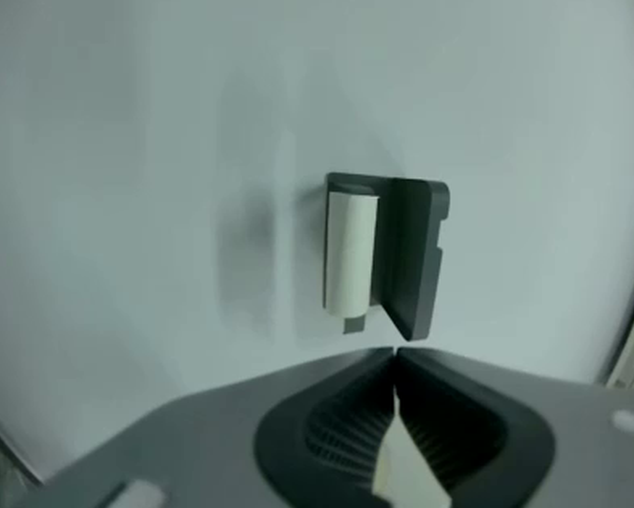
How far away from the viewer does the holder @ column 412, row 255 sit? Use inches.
8.6

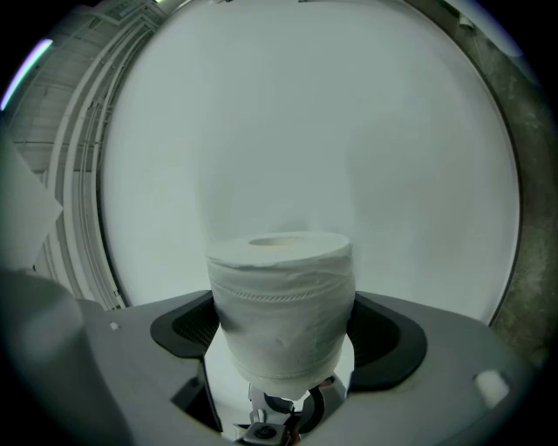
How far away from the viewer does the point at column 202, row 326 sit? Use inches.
2.7

